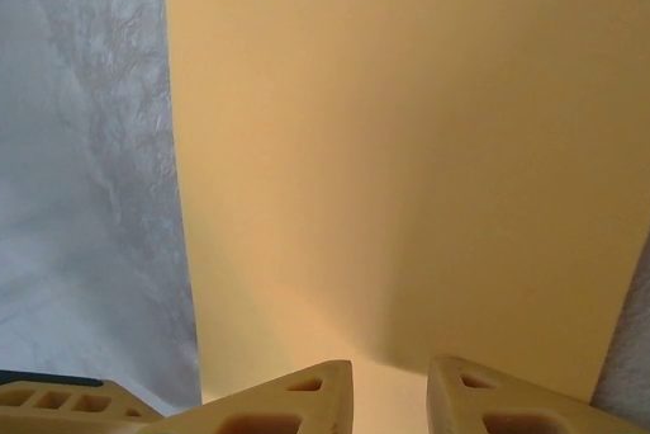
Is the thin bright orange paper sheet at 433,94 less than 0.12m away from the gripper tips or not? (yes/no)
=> yes
